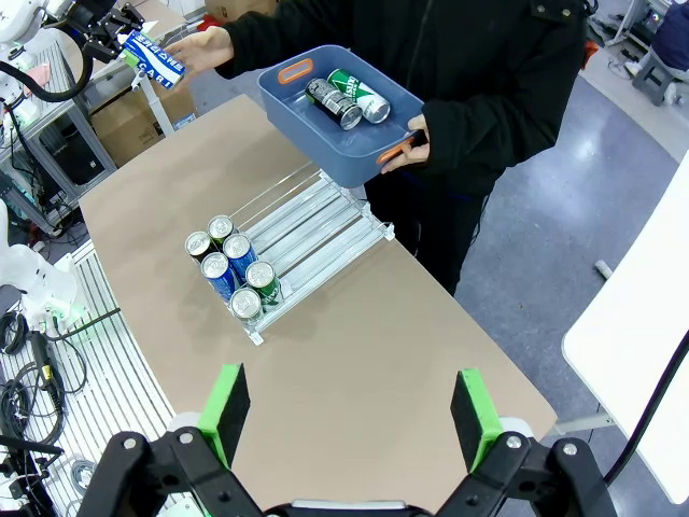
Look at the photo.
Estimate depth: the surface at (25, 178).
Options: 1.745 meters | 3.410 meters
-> 1.745 meters
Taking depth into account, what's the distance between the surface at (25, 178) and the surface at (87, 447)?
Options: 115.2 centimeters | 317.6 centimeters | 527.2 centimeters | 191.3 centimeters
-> 191.3 centimeters
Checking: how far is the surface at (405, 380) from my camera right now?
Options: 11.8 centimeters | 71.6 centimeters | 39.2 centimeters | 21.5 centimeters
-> 71.6 centimeters
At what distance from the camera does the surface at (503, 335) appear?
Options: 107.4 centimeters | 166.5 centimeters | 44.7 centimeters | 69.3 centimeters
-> 166.5 centimeters
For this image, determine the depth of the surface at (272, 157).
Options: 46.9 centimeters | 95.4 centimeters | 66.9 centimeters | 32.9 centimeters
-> 95.4 centimeters
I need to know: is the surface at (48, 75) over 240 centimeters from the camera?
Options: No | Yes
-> No
